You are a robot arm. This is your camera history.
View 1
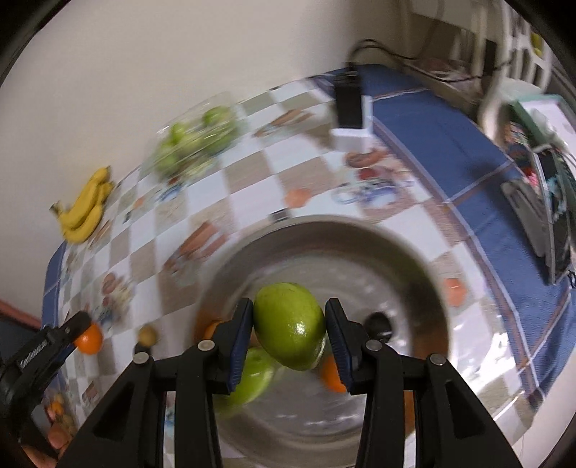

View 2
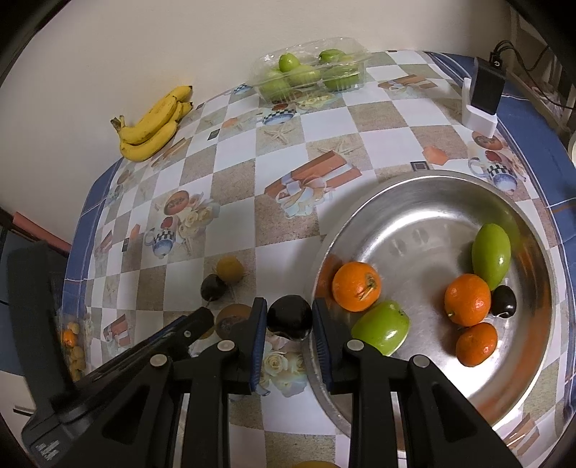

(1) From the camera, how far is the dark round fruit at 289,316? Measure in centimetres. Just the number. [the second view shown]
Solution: 11.6
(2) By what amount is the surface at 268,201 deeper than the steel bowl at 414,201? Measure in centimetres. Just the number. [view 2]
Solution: 6.5
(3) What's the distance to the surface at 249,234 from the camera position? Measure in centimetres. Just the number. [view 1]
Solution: 24.4
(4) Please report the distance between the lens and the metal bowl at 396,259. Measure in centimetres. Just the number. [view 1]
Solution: 17.2
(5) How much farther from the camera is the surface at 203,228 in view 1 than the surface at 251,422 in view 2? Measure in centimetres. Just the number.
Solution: 11.0
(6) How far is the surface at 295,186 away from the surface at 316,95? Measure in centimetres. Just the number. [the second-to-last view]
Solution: 22.3
